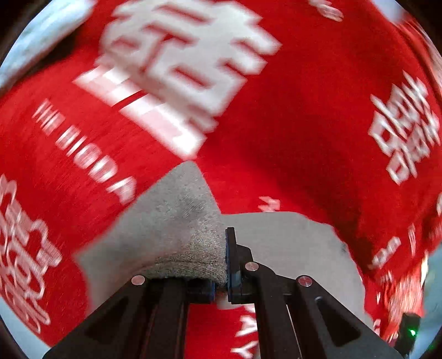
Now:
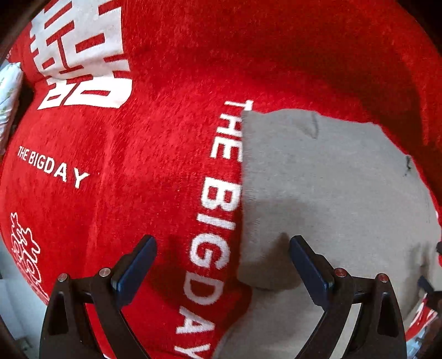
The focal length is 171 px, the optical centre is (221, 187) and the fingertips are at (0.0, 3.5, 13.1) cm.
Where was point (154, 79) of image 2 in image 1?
[223, 153]
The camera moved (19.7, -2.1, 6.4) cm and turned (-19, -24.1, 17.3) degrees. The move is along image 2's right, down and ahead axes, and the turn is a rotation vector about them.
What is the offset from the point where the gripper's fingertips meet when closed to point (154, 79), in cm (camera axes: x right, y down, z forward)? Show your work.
Match in image 1: (223, 153)
Lens distortion: too large to triangulate
Depth: about 20.3 cm
Right of the camera: about -10.1 cm
Down from the camera: about -16.2 cm
Offset = (right, down, depth) - fingertips = (-10.1, -16.2, 20.3) - (0.0, 3.5, 13.1) = (-10.1, -19.7, 7.2) cm
Would closing now pinch that exact spot? no
